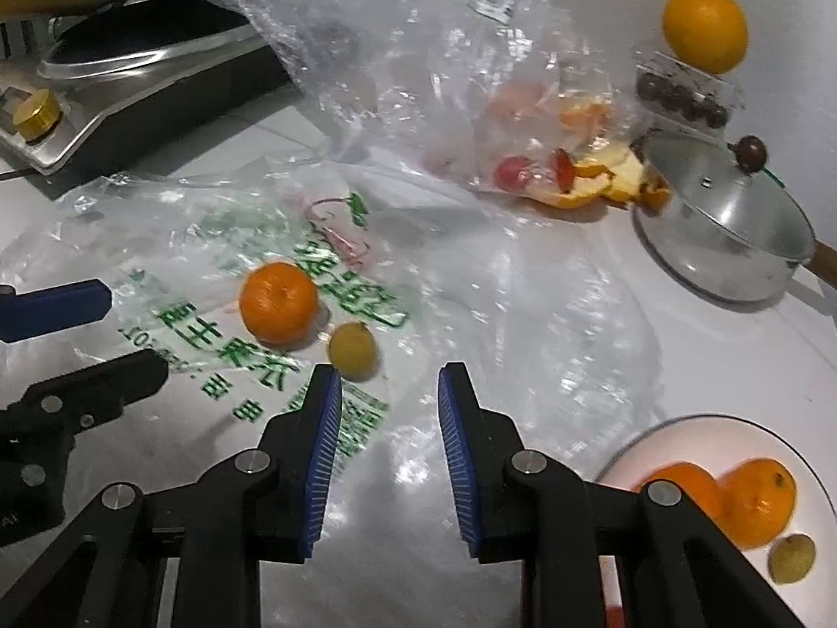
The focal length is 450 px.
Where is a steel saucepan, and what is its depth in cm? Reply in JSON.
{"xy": [707, 246], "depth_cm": 25.1}
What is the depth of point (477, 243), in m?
0.227
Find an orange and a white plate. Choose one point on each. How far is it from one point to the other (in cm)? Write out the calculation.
Orange: pixel (279, 296), depth ≈ 21.1 cm
White plate: pixel (715, 442), depth ≈ 16.2 cm
Offset in the image plane ≈ 22.1 cm
Depth offset = 21.1 - 16.2 = 4.9 cm
Straight-line distance = √(offset in the image plane² + depth offset²) = √(22.1² + 4.9²) = 22.6 cm
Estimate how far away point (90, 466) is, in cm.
16.1
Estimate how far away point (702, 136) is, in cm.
37.1
